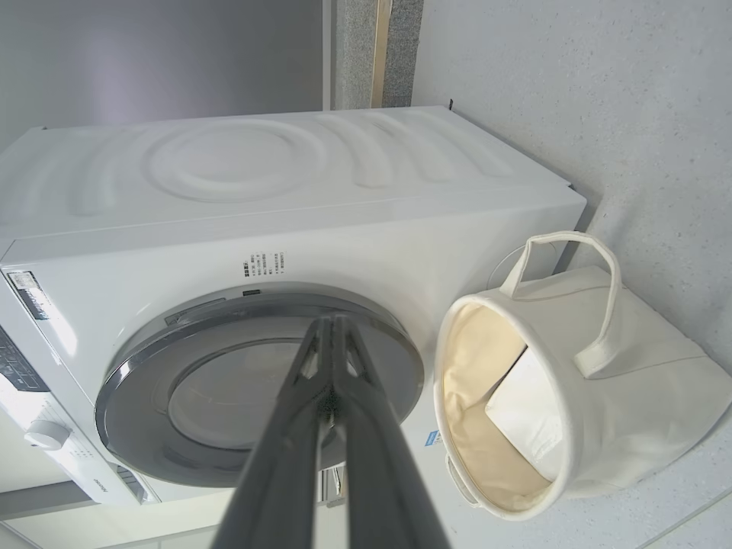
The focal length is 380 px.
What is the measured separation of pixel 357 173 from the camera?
537 millimetres

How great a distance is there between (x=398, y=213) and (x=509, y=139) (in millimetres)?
368

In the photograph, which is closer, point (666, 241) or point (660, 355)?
point (660, 355)

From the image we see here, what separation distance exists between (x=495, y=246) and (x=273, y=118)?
46.6 cm

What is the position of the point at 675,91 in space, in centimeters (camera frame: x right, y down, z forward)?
(34.1, -20.3, 43.3)

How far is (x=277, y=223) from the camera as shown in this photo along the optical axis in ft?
1.363

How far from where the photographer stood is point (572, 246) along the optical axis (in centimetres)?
59.0

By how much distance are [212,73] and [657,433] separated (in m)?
1.256

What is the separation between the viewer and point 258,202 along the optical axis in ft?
1.460

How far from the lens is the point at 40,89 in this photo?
36.42 inches

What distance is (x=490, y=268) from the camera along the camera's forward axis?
0.550 meters

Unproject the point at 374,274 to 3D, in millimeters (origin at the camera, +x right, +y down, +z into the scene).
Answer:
(8, 1, 488)

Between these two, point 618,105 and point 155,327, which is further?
point 618,105

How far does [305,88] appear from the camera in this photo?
1181 mm

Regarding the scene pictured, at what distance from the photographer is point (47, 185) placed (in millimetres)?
452

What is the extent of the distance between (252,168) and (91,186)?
207 millimetres

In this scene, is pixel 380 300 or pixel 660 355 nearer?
pixel 660 355
